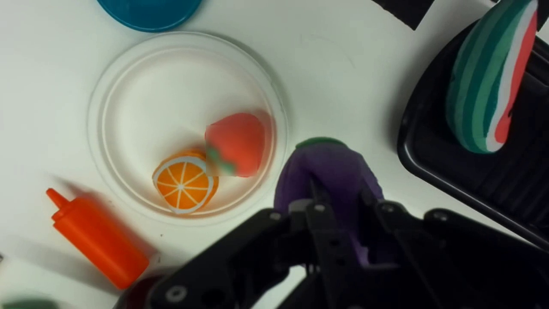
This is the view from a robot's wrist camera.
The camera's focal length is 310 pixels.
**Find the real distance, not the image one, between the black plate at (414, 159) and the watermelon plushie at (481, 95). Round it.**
0.08 meters

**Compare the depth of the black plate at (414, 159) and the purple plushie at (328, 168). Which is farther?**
the black plate

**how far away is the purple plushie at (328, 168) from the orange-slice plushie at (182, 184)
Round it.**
0.15 meters

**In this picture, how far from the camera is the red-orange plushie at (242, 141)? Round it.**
0.26 meters

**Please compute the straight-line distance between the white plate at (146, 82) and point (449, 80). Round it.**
0.27 meters

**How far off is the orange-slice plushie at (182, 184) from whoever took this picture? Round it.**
0.26 meters

